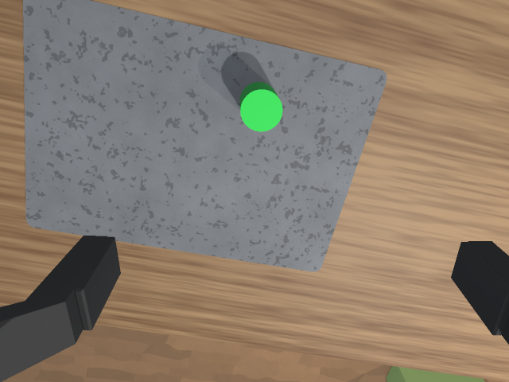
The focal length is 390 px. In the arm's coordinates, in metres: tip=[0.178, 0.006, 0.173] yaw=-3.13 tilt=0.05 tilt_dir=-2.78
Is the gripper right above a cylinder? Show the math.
Cylinder: at (260, 107)
Going straight down, the gripper lands at: (253, 106)
Error right in the image ≈ 0.005 m
Error up in the image ≈ 0.000 m
Image right, in the arm's axes = (cos(yaw), sin(yaw)) = (cos(-3.13), sin(-3.13)) = (-1.000, -0.012)
Image up, in the arm's axes = (-sin(yaw), cos(yaw)) = (0.012, -1.000)
Move = error right × image right + error up × image up = 0.005 × (-1.000, -0.012) + 0.000 × (0.012, -1.000) = (-0.005, 0.000) m
Target = tip + move = (0.178, 0.006) + (-0.005, 0.000) = (0.173, 0.006) m
Length of the move = √((-0.005)² + 0.000²) = 0.005 m
Lined up (within 0.02 m)? 0.005 < 0.02, so yes
